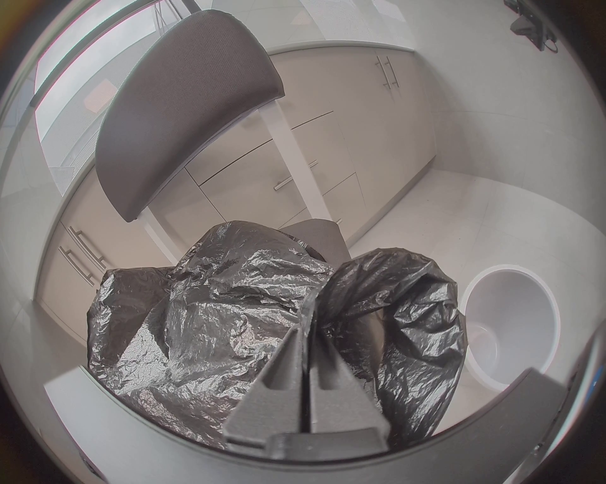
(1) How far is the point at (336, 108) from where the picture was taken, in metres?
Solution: Maybe 0.420 metres.
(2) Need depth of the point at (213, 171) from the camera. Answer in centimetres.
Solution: I'd estimate 34.1 centimetres.
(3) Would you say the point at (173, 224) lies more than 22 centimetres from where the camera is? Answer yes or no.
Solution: Yes.
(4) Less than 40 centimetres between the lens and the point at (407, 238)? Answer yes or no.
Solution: No.
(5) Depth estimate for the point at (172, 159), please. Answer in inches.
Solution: About 6.9 inches from the camera.
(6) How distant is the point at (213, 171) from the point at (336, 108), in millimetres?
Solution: About 416 millimetres, straight-line.
